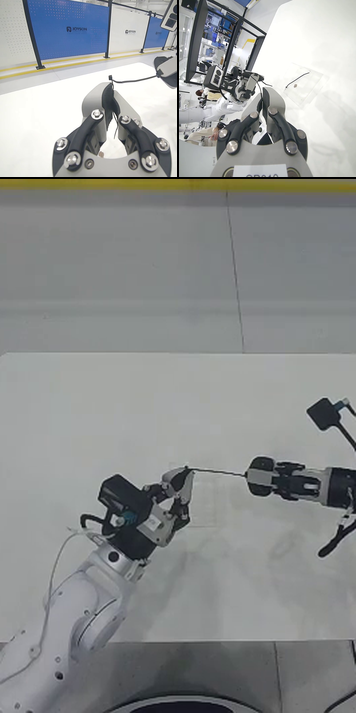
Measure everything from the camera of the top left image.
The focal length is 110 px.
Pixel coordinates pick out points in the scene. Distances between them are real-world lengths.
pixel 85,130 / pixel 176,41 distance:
473 centimeters
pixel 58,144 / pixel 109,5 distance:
255 centimeters
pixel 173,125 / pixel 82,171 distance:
32 centimeters
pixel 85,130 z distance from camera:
8 centimeters
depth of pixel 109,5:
197 centimeters
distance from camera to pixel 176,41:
317 centimeters
